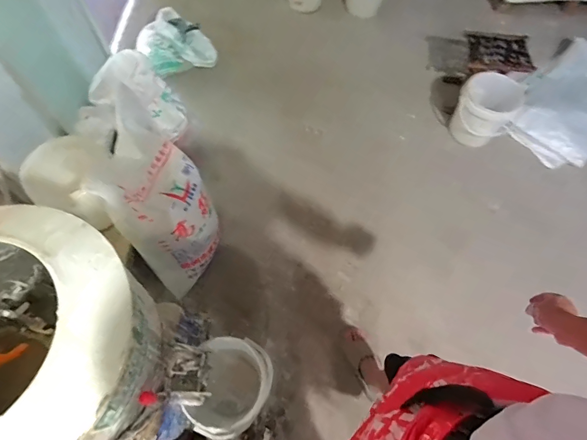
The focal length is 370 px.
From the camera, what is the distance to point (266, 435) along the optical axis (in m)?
1.216

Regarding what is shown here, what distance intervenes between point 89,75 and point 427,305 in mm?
1861

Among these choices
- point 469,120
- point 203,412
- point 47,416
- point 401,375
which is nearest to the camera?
point 47,416

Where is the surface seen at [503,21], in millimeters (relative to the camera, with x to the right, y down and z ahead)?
(1162, -1104, 2028)

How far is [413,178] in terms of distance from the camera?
6.138 ft

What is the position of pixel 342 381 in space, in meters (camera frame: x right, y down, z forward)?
(0.173, 0.571, 1.289)

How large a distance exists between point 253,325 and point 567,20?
2.096m

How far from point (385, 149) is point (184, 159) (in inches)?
43.41

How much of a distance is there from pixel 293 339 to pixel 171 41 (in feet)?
4.946

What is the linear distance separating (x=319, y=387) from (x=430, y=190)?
3.636 feet

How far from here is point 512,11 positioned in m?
1.944

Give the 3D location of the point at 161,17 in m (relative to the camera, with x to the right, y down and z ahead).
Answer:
(-0.662, -1.020, 1.839)

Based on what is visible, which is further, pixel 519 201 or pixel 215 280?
pixel 519 201

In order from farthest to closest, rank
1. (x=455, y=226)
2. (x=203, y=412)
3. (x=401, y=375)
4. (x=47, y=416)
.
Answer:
(x=455, y=226) → (x=203, y=412) → (x=401, y=375) → (x=47, y=416)

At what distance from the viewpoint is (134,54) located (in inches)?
57.32

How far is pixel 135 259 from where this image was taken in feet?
4.358

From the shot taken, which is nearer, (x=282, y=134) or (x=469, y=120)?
(x=469, y=120)

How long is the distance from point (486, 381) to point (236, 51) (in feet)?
6.277

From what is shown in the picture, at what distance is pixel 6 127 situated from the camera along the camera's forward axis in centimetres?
130.9

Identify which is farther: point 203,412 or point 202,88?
point 202,88

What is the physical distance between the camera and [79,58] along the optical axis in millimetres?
1706

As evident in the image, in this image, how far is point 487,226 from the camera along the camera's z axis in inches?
69.07

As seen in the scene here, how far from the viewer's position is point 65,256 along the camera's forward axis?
0.593 metres
